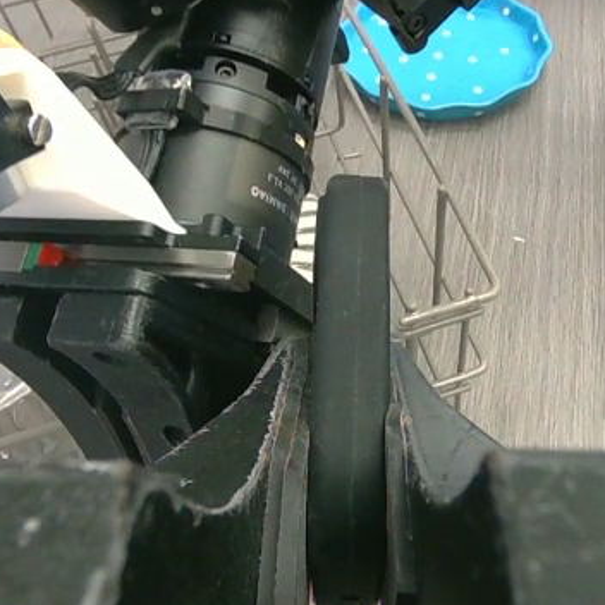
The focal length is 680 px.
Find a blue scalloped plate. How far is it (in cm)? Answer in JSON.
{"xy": [470, 54], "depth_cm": 63.1}
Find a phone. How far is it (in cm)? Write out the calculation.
Position in the image: (354, 320)
Endpoints: (310, 423), (384, 425)
Span in pixels = √((384 − 310)² + (425 − 423)²) = 74 px
Actual span ≈ 1.1 cm
Distance from the camera = focal length × actual span / span in pixels = 680 × 1.1 / 74 = 10.1 cm
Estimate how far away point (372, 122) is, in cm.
58.0
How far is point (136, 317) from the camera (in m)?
0.138
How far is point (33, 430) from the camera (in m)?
0.253
